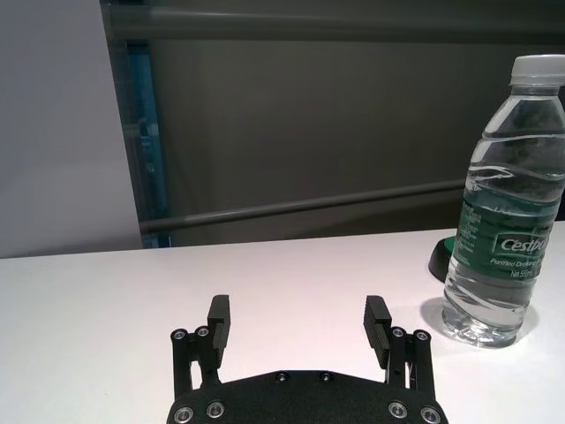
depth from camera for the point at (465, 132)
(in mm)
1050 mm
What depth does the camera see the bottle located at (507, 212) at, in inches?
9.6 in
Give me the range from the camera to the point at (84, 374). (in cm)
26.9 cm
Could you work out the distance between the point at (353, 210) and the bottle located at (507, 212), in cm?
81.1 cm
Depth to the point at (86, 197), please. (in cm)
45.9 cm
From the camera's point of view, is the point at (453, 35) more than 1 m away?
no
